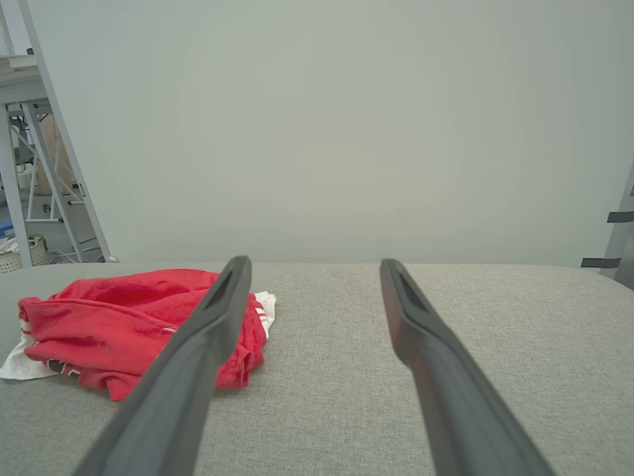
Which has the larger distance to the camera, the surface at x=405, y=308 or the surface at x=308, y=356?
a) the surface at x=405, y=308
b) the surface at x=308, y=356
b)
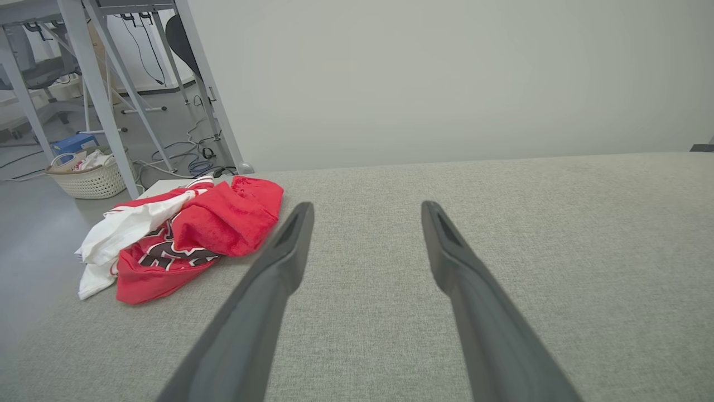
Which has the larger distance to the camera, the surface at x=544, y=23 or the surface at x=233, y=323?
a) the surface at x=544, y=23
b) the surface at x=233, y=323
a)
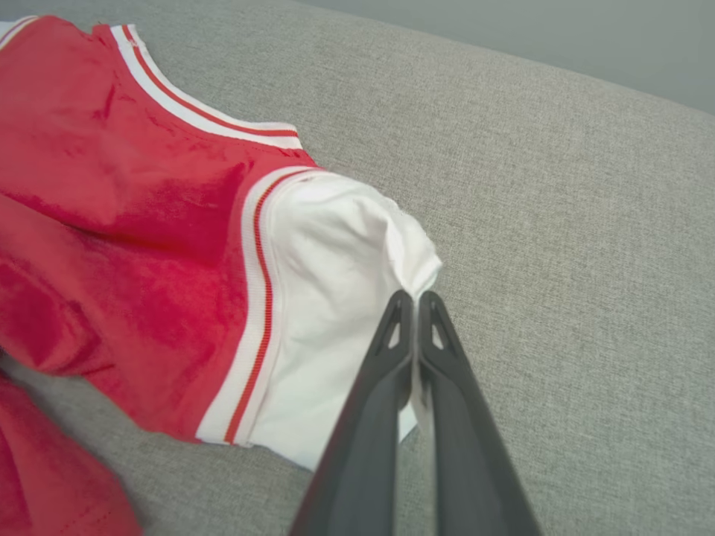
Which has the larger distance to the camera, the surface at x=604, y=359 or the surface at x=11, y=117?
a) the surface at x=11, y=117
b) the surface at x=604, y=359
a)
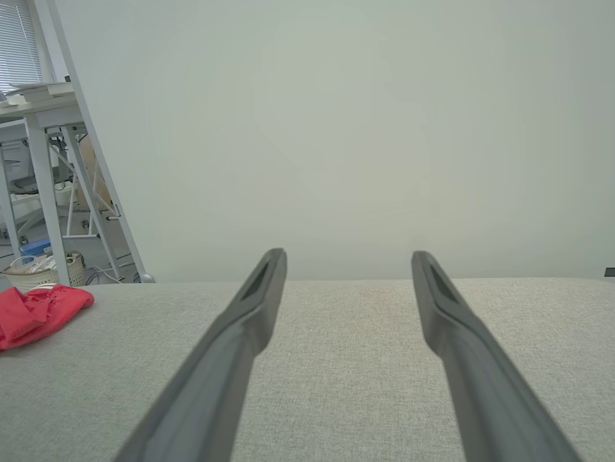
Which has the larger distance to the camera, the surface at x=469, y=257 or the surface at x=6, y=439?
a) the surface at x=6, y=439
b) the surface at x=469, y=257
b)
